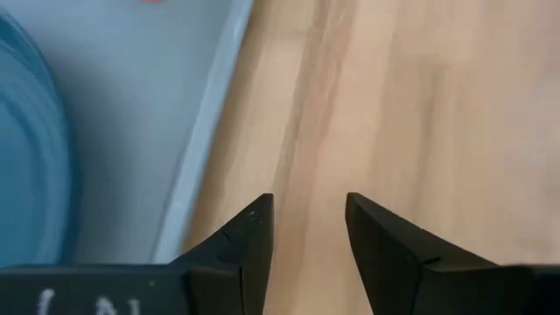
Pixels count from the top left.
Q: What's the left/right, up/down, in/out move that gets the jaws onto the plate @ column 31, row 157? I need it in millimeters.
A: left by 147 millimetres, then up by 4 millimetres, then forward by 47 millimetres
